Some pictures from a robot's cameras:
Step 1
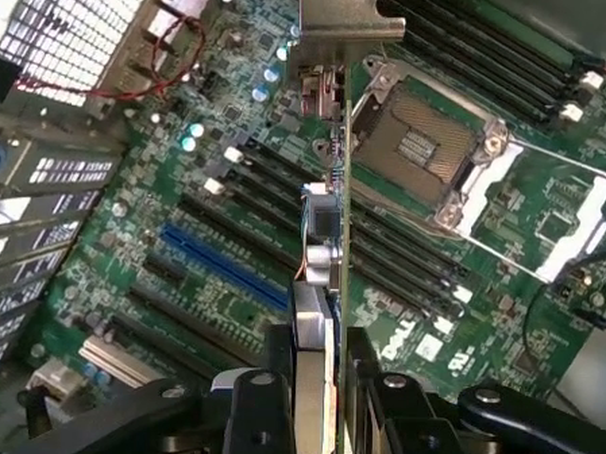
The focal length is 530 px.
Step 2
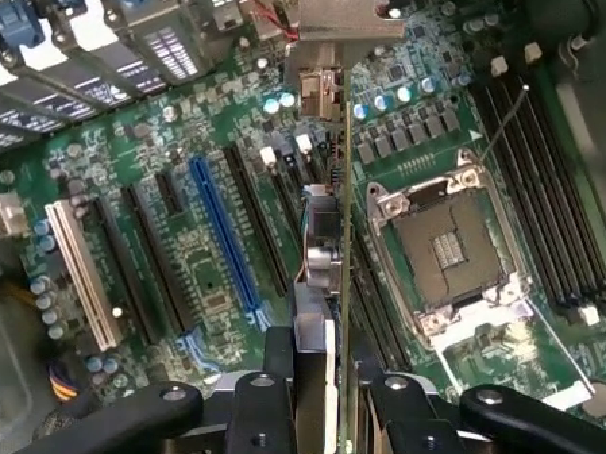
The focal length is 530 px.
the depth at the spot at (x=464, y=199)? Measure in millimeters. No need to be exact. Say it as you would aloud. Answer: three hundred seven millimetres
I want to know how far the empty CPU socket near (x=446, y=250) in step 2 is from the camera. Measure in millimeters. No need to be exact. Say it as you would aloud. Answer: three hundred eight millimetres
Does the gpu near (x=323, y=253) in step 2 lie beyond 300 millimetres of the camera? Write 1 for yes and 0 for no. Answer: 0
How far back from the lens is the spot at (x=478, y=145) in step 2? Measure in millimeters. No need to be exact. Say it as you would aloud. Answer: three hundred seven millimetres
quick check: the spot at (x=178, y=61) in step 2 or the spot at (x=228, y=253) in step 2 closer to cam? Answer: the spot at (x=178, y=61) in step 2
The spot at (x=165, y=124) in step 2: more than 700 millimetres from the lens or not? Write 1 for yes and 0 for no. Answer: 0
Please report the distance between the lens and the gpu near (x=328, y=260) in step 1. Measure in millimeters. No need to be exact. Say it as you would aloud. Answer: one hundred fifty-five millimetres
